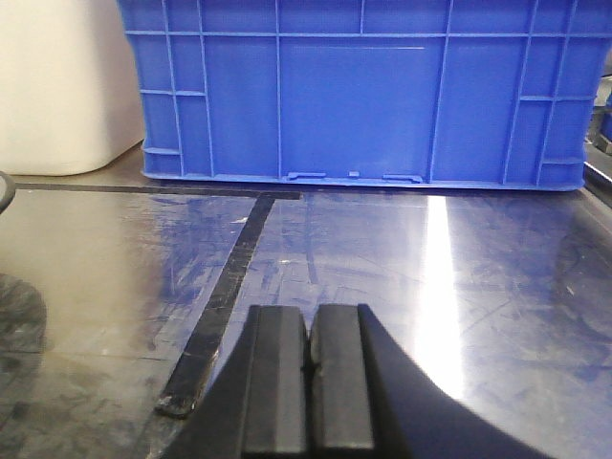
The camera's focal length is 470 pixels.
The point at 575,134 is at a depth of 41.8 cm.
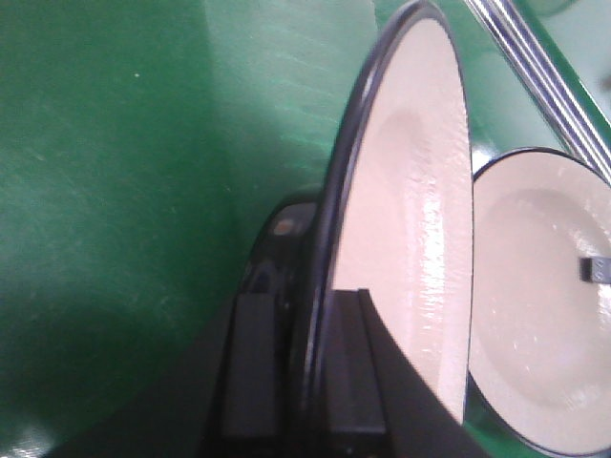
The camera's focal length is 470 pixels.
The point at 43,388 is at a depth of 21.1 cm.
